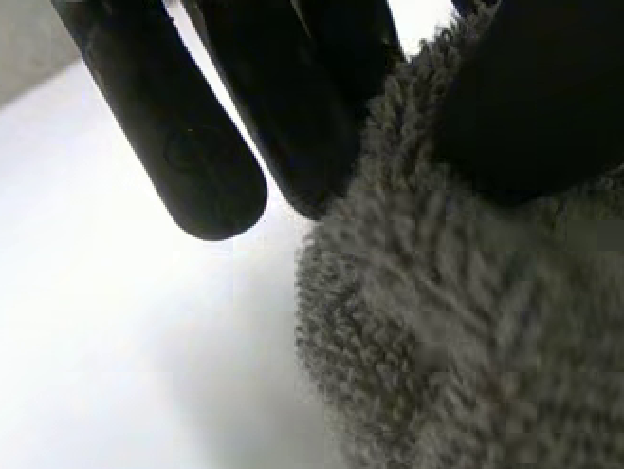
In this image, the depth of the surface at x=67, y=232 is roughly 38.3 cm.
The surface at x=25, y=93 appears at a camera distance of 56.9 cm.
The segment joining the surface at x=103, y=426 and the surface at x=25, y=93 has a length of 36.2 cm.
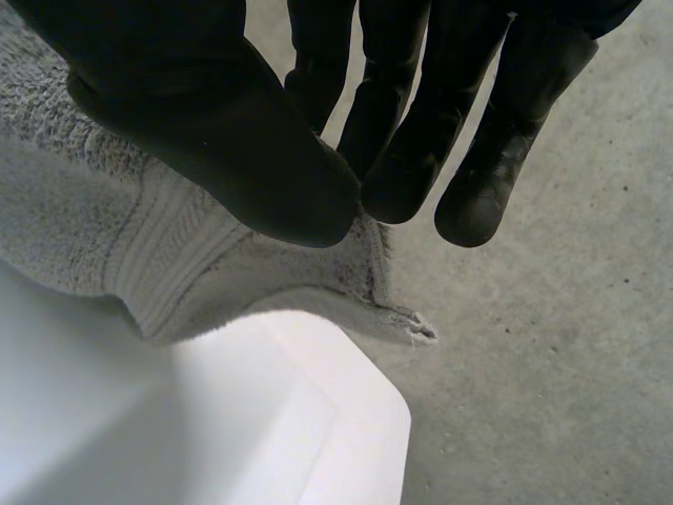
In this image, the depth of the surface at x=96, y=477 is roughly 29.6 cm.
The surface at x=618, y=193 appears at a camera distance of 57.2 cm.
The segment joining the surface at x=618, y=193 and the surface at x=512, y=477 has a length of 49.6 cm.
